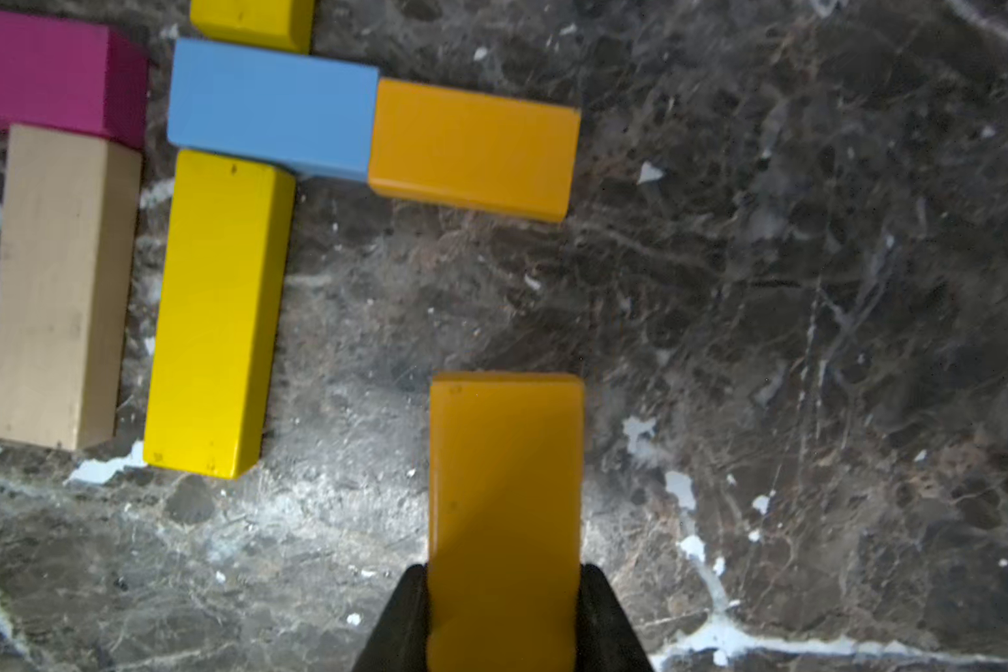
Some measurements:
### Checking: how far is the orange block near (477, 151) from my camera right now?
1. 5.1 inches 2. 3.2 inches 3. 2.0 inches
1. 5.1 inches

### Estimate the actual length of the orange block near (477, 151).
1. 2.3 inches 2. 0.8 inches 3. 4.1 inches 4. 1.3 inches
1. 2.3 inches

